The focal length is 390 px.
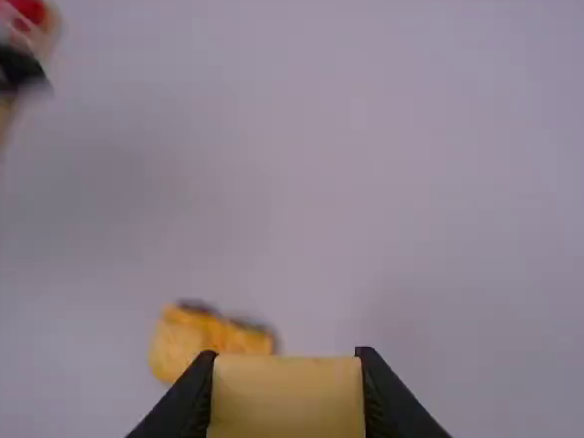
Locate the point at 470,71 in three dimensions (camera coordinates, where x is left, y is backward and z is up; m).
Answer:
(-0.152, -0.333, 0.125)

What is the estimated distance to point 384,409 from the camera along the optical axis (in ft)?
0.210

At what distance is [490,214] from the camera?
30.0cm

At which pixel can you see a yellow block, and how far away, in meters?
[285,408], 0.079 meters

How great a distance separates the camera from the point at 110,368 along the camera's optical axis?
0.341 m

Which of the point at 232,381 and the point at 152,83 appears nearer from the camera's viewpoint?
the point at 232,381

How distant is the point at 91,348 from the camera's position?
1.147 feet

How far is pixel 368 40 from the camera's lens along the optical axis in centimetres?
36.3

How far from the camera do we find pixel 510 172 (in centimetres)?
30.4

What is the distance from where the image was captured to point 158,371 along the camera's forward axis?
30.1cm

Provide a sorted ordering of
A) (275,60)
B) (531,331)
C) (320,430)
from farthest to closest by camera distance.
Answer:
(275,60) > (531,331) > (320,430)

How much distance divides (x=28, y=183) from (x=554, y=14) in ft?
1.739

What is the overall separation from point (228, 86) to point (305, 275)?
203mm

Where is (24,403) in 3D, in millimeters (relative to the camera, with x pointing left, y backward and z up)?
(249, -351, -172)

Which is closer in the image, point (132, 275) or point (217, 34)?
point (132, 275)

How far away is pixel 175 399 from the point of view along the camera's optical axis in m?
0.066

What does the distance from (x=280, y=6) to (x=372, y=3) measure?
0.092 m

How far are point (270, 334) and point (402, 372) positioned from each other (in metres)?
0.106
